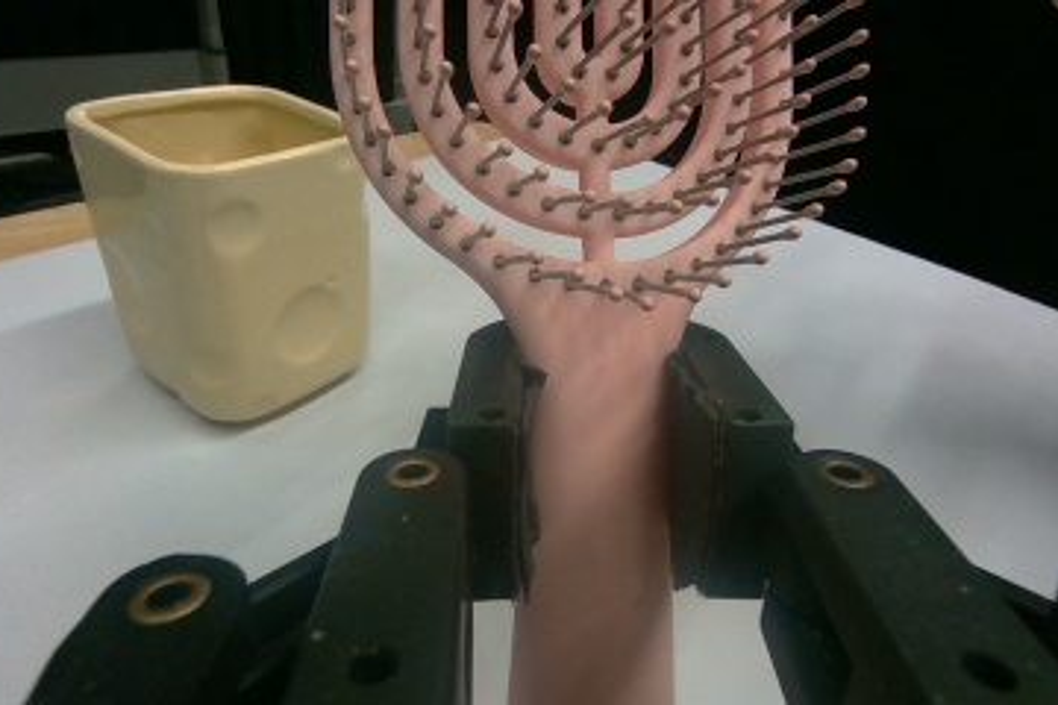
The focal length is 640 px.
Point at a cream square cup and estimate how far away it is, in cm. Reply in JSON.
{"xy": [218, 168], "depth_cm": 19.5}
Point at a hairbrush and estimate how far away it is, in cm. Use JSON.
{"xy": [615, 80], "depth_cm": 8.2}
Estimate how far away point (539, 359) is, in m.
0.090
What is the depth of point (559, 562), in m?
0.093
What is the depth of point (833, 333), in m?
0.388
